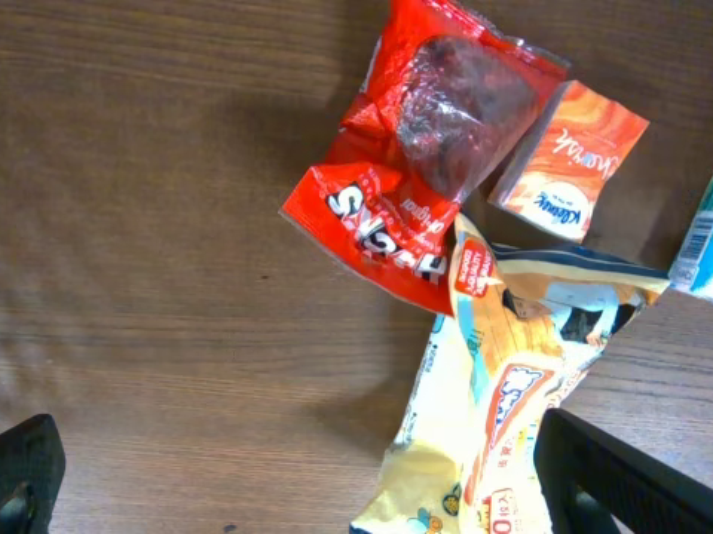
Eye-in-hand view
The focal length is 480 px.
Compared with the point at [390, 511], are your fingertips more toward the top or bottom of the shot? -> Top.
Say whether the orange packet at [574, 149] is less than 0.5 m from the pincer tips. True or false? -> True.
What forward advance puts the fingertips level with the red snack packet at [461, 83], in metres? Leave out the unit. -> 0.187
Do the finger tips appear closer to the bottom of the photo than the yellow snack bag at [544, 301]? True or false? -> True.
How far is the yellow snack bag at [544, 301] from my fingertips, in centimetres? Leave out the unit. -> 18.9
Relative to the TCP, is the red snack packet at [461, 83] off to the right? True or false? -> True.
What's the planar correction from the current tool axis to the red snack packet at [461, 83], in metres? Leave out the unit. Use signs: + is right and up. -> (0.080, 0.049)
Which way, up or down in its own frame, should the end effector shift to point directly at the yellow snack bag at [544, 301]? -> down
